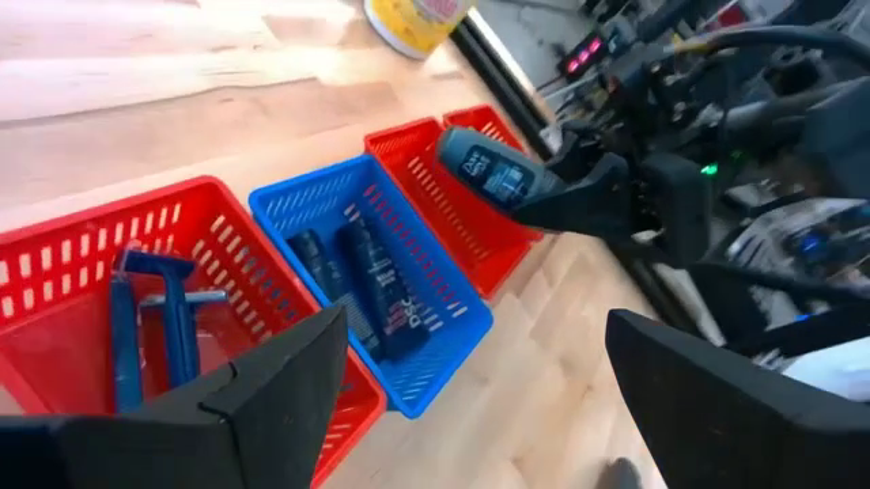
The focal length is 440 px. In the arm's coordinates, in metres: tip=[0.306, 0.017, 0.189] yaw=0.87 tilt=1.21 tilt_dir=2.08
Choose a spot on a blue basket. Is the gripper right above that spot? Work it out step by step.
Blue basket: pixel (316, 201)
Spot straight below the gripper: (202, 471)
Offset right in the picture ≈ 0.006 m
Offset up in the picture ≈ 0.166 m
Picture right, in the arm's axes = (cos(yaw), sin(yaw)) = (cos(0.87), sin(0.87)) = (0.645, 0.764)
Picture up, in the arm's axes = (-sin(yaw), cos(yaw)) = (-0.764, 0.645)
Move = offset right · picture right + offset up · picture up = 0.006 · (0.645, 0.764) + 0.166 · (-0.764, 0.645) = (-0.123, 0.112) m
New position = tip + move = (0.306, 0.017) + (-0.123, 0.112) = (0.183, 0.129) m
Length of the move = √((-0.123)² + 0.112²) = 0.166 m
Lined up (within 0.02 m)? 0.166 ≥ 0.02, so no
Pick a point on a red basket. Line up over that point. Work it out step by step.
Red basket: pixel (185, 219)
Spot straight below the gripper: (202, 471)
Offset right in the picture ≈ -0.059 m
Offset up in the picture ≈ 0.106 m
Picture right, in the arm's axes = (cos(yaw), sin(yaw)) = (cos(0.87), sin(0.87)) = (0.645, 0.764)
Picture up, in the arm's axes = (-sin(yaw), cos(yaw)) = (-0.764, 0.645)
Move = offset right · picture right + offset up · picture up = -0.059 · (0.645, 0.764) + 0.106 · (-0.764, 0.645) = (-0.119, 0.023) m
New position = tip + move = (0.306, 0.017) + (-0.119, 0.023) = (0.187, 0.040) m
Length of the move = √((-0.119)² + 0.023²) = 0.121 m
Lined up before moving (within 0.02 m)? 0.121 ≥ 0.02, so no
